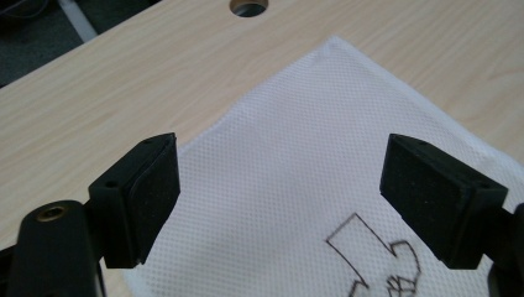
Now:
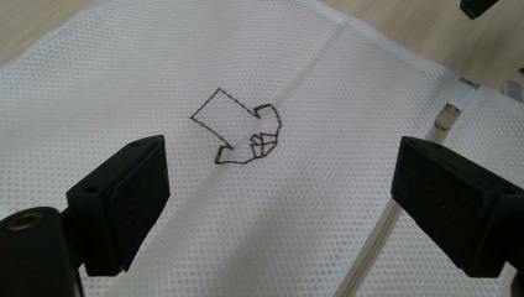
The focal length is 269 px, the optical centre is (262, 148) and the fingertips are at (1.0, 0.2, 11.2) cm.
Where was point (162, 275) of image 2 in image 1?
out of view
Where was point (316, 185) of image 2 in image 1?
out of view
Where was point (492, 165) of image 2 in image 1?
out of view
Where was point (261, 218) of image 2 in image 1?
out of view
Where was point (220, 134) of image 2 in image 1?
[355, 267]
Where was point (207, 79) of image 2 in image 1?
[343, 200]
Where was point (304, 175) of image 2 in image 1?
out of view
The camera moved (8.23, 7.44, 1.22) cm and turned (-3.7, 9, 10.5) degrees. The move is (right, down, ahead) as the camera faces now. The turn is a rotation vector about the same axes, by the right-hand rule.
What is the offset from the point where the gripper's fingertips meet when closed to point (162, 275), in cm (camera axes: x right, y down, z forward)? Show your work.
Same point in image 1: out of view, so can't triangulate
Depth by eye ≈ 16.6 cm
Right of the camera = (x − centre x) × depth / focal length = (162 − 262) × 16.6 / 269 = -6.2 cm
Down from the camera = (y − centre y) × depth / focal length = (275 − 148) × 16.6 / 269 = 7.8 cm
Offset = (right, down, depth) − fingertips = (-6.2, 7.8, 16.6) − (1.0, 0.2, 11.2) = (-7.2, 7.6, 5.4) cm
Between the fingers? no
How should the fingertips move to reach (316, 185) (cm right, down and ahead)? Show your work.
Same point in image 1: out of view, so can't triangulate
Depth by eye ≈ 19.0 cm
Right of the camera = (x − centre x) × depth / focal length = (316 − 262) × 19.0 / 269 = 3.8 cm
Down from the camera = (y − centre y) × depth / focal length = (185 − 148) × 19.0 / 269 = 2.6 cm
Offset = (right, down, depth) − fingertips = (3.8, 2.6, 19.0) − (1.0, 0.2, 11.2) = (2.8, 2.4, 7.8) cm
Between the fingers? no
